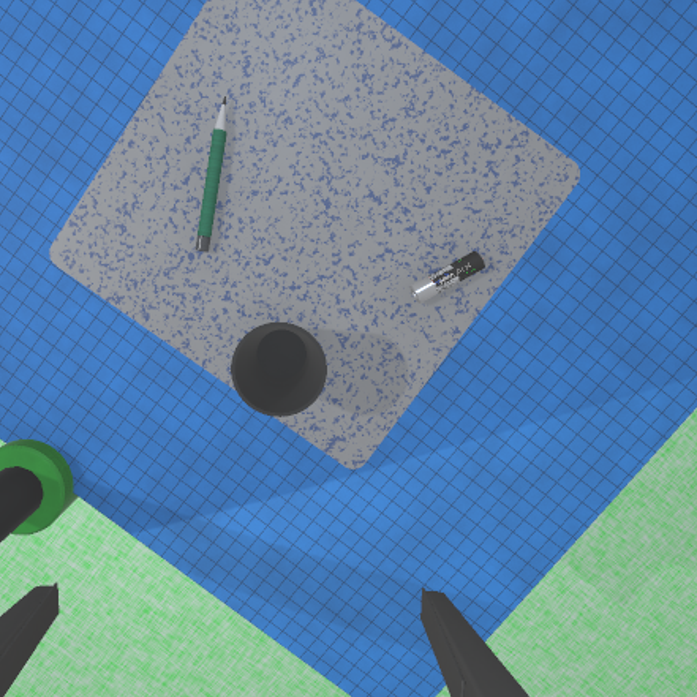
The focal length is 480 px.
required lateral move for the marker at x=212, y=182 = left
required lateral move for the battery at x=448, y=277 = right
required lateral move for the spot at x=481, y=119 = right
